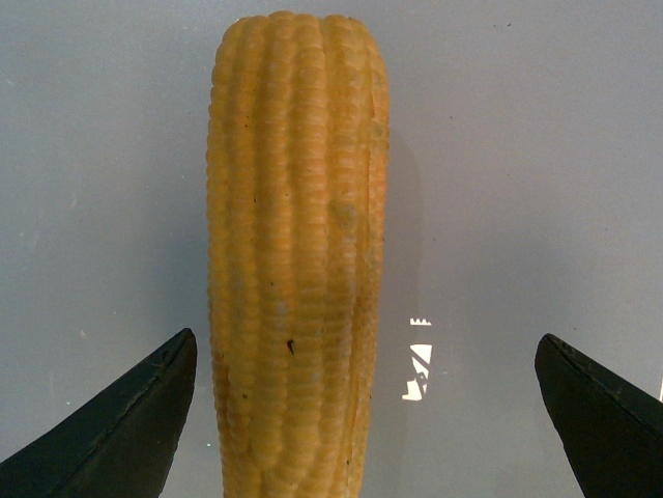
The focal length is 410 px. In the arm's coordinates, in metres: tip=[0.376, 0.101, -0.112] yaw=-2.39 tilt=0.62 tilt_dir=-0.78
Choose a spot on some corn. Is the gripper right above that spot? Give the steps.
Corn: pixel (295, 259)
Spot straight below the gripper: (363, 344)
Error right in the picture ≈ -0.017 m
Error up in the picture ≈ 0.020 m
Picture right, in the arm's axes = (cos(yaw), sin(yaw)) = (cos(-2.39), sin(-2.39)) = (-0.731, -0.683)
Picture up, in the arm's axes = (-sin(yaw), cos(yaw)) = (0.683, -0.731)
Move = error right × picture right + error up × picture up = -0.017 × (-0.731, -0.683) + 0.020 × (0.683, -0.731) = (0.026, -0.003) m
New position = tip + move = (0.376, 0.101) + (0.026, -0.003) = (0.402, 0.098) m
Distance to move = √(0.026² + (-0.003)²) = 0.026 m
Lined up (within 0.02 m)? 0.026 ≥ 0.02, so no
